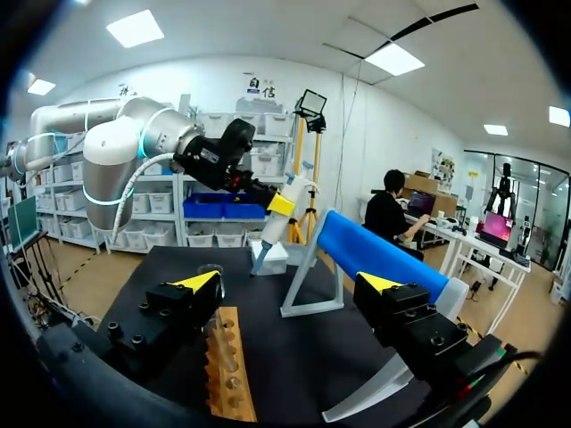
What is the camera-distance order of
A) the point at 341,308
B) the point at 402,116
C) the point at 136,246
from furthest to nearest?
the point at 402,116
the point at 136,246
the point at 341,308

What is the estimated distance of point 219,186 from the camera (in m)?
0.266

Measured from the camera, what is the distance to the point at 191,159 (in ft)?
0.806

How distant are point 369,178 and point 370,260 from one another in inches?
113.91

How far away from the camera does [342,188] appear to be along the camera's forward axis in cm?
270.0

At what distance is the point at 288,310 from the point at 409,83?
3.246m

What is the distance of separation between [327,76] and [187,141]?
9.186 feet

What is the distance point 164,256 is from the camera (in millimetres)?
586

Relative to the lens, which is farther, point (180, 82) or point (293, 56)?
point (293, 56)

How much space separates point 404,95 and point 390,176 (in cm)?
233.2

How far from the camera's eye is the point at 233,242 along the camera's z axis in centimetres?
191.6

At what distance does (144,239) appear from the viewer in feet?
5.290

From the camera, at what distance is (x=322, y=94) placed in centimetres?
228.5

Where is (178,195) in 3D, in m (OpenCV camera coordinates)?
(-1.112, -0.131, 1.665)

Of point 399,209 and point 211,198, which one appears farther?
point 211,198

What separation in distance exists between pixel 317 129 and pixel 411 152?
2.239 metres

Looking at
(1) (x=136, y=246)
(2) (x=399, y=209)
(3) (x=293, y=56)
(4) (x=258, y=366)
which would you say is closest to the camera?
(4) (x=258, y=366)

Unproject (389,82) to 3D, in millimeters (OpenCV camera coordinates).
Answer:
(1575, -1986, 2155)

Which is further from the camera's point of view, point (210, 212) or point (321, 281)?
point (210, 212)

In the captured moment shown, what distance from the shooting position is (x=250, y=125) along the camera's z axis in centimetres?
26.1

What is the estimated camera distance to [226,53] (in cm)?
175.8

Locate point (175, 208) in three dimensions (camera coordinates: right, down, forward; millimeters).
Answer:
(-1169, -5, 1683)

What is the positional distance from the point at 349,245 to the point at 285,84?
8.328 ft
